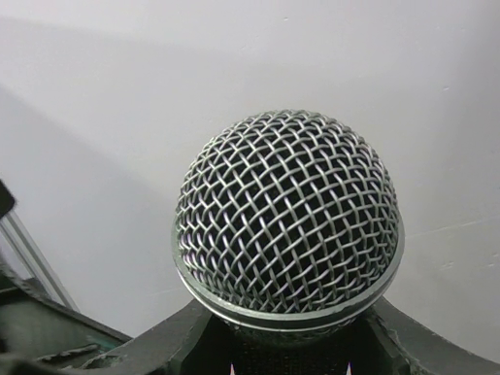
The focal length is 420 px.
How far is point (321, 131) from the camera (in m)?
0.088
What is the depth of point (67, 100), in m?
0.654
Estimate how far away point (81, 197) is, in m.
0.742
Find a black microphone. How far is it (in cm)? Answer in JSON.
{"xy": [287, 232], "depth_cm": 7.8}
